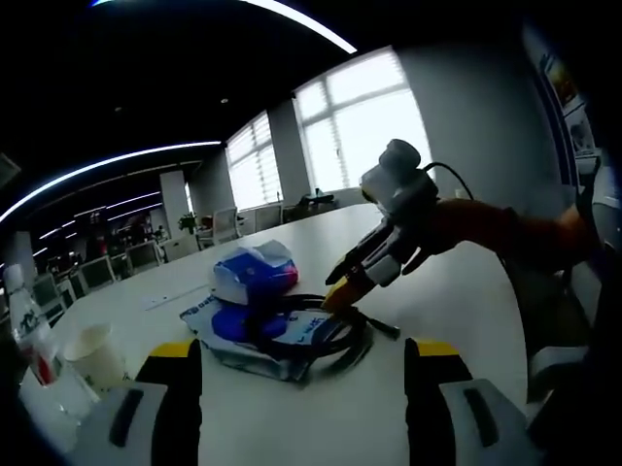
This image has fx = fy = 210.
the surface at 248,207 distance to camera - 156.8 inches
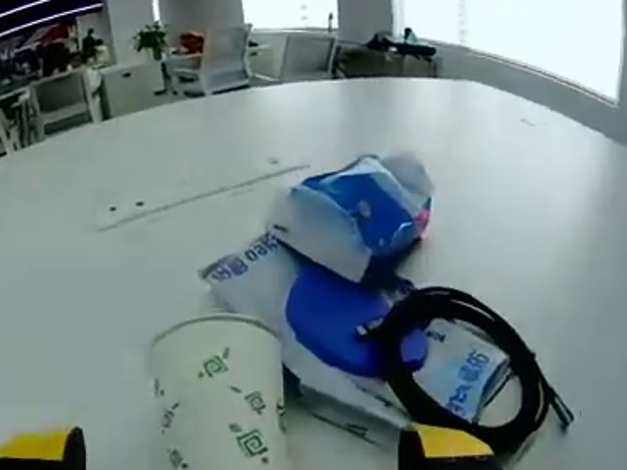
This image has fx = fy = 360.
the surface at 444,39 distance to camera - 83.2 inches
